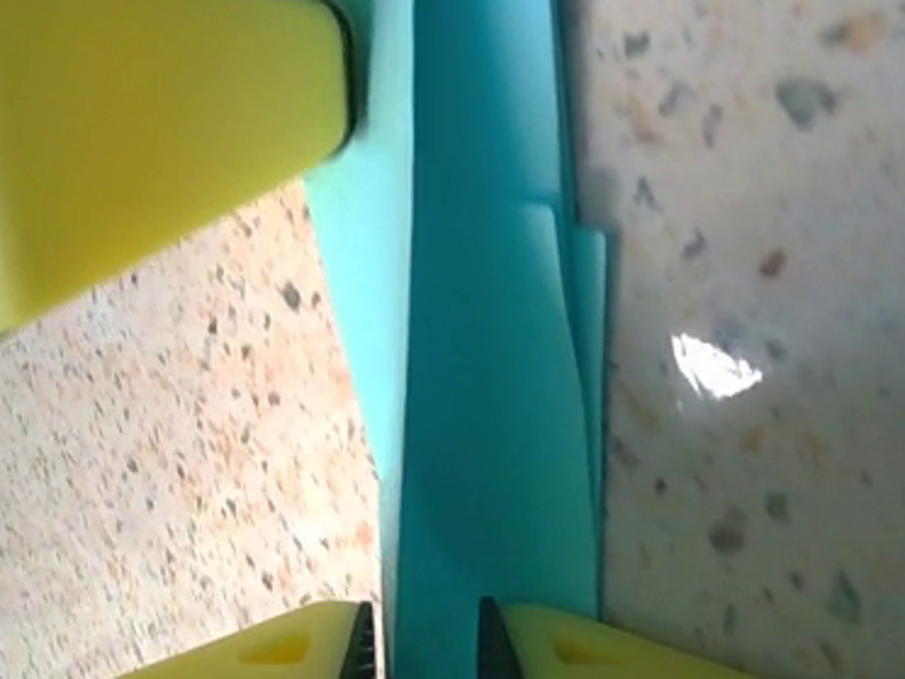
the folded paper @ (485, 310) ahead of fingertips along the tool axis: 10 mm
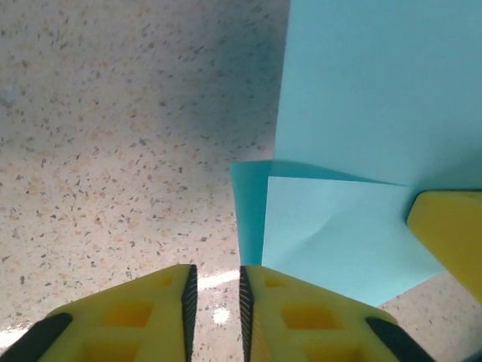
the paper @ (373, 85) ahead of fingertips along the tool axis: 53 mm
